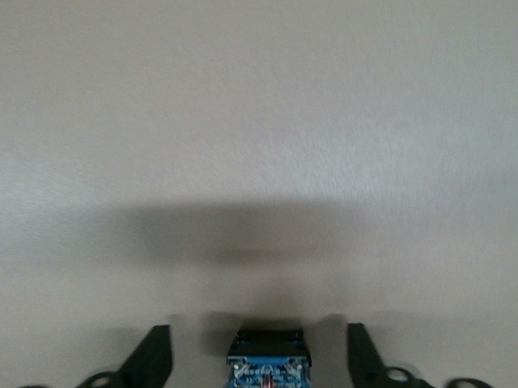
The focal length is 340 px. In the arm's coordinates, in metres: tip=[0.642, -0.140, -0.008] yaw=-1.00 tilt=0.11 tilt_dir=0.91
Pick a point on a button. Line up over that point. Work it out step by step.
Button: at (266, 371)
Spot straight below the gripper: (258, 333)
Error right in the picture ≈ 0.006 m
Error up in the picture ≈ -0.006 m
Picture right, in the arm's axes = (cos(yaw), sin(yaw)) = (cos(-1.00), sin(-1.00)) = (0.540, -0.841)
Picture up, in the arm's axes = (-sin(yaw), cos(yaw)) = (0.841, 0.540)
Move = error right · picture right + error up · picture up = 0.006 · (0.540, -0.841) + (-0.006) · (0.841, 0.540) = (-0.002, -0.008) m
Goal = tip + move = (0.642, -0.140) + (-0.002, -0.008) = (0.640, -0.148) m
Length of the move = √((-0.002)² + (-0.008)²) = 0.008 m
Lined up already (within 0.02 m)? 0.008 < 0.02, so yes
